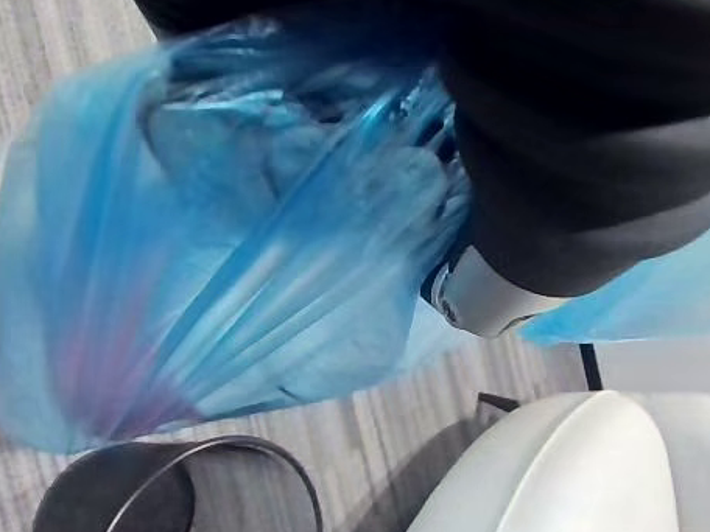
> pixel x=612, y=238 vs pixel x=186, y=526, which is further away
pixel x=186, y=526
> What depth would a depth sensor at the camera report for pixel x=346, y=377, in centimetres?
It's roughly 13.5cm from the lens.
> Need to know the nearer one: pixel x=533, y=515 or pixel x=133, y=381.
Looks like pixel x=133, y=381.
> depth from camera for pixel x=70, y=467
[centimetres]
59.3cm, roughly.
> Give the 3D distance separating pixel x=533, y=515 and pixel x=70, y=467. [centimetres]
Straight line: 56.8cm.
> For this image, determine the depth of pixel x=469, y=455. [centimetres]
Pixel x=469, y=455 sits about 82.4cm away.
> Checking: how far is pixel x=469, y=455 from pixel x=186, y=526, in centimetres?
Just about 44.7cm.
